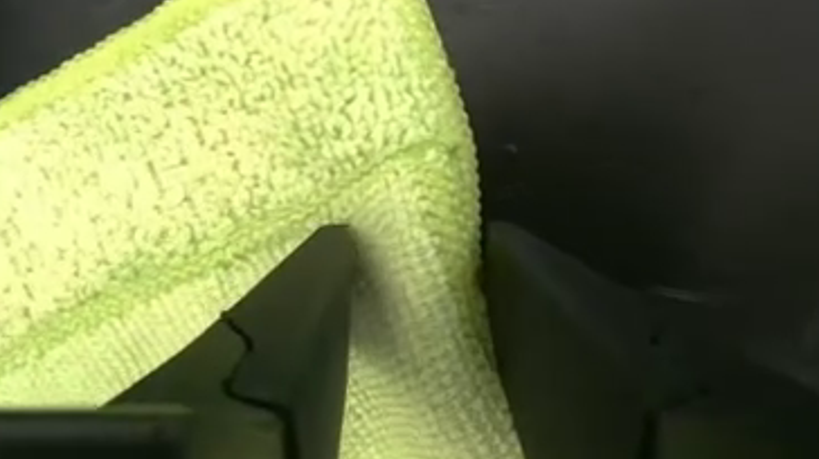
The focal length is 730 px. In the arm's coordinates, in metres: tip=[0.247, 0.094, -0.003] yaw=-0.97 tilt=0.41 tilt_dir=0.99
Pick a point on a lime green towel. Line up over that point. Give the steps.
Lime green towel: pixel (406, 208)
Going straight down, the gripper lands at: (421, 262)
Offset right in the picture: about -0.003 m
Offset up in the picture: about 0.008 m
Picture right, in the arm's axes = (cos(yaw), sin(yaw)) = (cos(-0.97), sin(-0.97)) = (0.565, -0.825)
Picture up, in the arm's axes = (-sin(yaw), cos(yaw)) = (0.825, 0.565)
Move = offset right * picture right + offset up * picture up = -0.003 * (0.565, -0.825) + 0.008 * (0.825, 0.565) = (0.005, 0.007) m
New position = tip + move = (0.247, 0.094) + (0.005, 0.007) = (0.252, 0.101) m
Length of the move = sqrt(0.005^2 + 0.007^2) = 0.009 m
Lined up to begin with (within 0.02 m)? 0.009 < 0.02, so yes
